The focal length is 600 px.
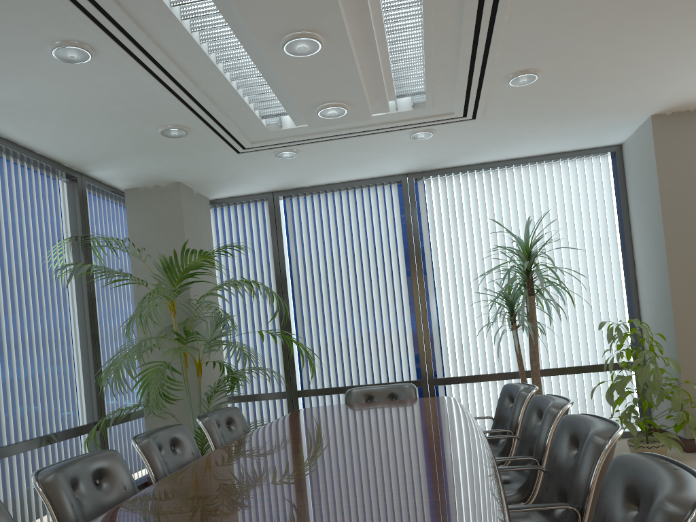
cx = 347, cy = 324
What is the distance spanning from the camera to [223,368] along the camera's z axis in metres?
5.56

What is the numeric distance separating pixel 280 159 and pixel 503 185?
2.49 metres

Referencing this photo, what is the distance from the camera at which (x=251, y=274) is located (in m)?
6.92

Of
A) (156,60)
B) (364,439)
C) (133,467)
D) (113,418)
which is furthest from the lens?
(133,467)

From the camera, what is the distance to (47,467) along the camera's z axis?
2.70 meters

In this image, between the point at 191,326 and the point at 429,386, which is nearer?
the point at 191,326

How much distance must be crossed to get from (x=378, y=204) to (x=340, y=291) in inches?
41.9

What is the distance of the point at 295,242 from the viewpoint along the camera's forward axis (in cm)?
688

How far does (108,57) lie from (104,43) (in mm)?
157

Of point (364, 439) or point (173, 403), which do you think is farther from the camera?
point (173, 403)

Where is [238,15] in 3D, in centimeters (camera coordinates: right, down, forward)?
(-54, -153, 297)

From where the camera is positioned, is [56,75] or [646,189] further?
[646,189]

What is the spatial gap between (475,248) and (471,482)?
4.82 m

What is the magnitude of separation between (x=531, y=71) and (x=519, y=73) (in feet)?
0.27

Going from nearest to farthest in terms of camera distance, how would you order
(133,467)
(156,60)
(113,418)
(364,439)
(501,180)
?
(364,439), (156,60), (113,418), (133,467), (501,180)

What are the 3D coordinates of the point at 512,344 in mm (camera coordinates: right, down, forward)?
(1777, 218, 6488)

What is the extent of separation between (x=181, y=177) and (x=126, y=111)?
66.4 inches

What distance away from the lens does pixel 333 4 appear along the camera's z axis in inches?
110

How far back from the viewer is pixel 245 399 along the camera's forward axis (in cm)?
681

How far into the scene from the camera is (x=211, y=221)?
23.0 ft

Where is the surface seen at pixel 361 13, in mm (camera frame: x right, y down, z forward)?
(68, -1589, 3058)

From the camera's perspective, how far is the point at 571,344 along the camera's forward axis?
644 cm

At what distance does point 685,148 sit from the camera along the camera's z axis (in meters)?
5.36
